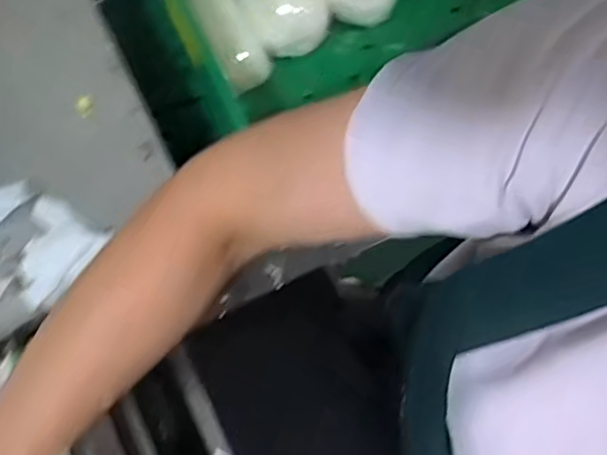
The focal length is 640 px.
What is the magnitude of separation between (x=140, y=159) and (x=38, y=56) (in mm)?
190

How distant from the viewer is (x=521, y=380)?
0.832 feet

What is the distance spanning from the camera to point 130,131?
2.121ft

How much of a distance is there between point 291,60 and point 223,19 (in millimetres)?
96

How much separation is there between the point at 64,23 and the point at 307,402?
1.553 feet

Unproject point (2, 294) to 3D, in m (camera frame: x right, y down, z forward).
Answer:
(-0.276, 0.061, 0.594)

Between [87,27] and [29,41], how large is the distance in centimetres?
7.0

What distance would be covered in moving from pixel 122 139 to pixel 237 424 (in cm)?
31.9

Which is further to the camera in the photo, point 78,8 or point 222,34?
point 222,34

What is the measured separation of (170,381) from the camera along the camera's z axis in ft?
1.607

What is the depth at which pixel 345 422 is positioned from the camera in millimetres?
457

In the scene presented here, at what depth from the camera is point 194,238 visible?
0.337 metres

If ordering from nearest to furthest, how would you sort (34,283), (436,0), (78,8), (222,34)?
(34,283)
(78,8)
(222,34)
(436,0)

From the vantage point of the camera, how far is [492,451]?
0.276 metres

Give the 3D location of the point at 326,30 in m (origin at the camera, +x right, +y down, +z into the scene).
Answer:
(0.030, -0.256, 0.817)

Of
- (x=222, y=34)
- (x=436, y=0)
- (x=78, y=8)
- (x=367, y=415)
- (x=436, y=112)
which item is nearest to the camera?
(x=436, y=112)

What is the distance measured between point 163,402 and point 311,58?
48.2cm

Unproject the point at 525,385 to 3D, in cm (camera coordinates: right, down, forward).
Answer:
(8.6, 6.1, 25.3)

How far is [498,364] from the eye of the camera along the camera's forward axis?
10.33 inches

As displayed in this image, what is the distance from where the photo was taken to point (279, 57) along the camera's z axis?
2.628 ft

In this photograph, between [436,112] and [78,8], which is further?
[78,8]

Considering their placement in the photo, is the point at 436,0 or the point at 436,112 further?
the point at 436,0

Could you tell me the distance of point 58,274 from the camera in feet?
1.952
